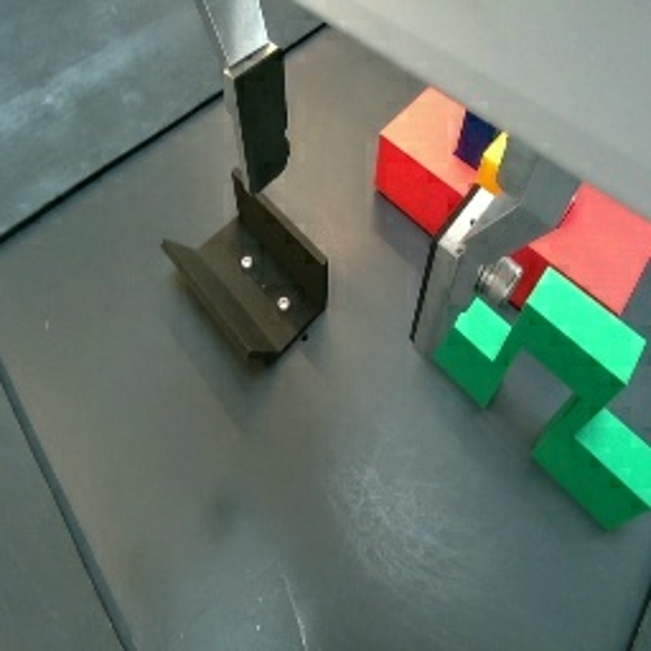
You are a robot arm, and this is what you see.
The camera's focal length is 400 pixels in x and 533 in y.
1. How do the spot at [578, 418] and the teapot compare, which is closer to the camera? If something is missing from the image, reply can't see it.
can't see it
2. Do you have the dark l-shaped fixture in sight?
Yes
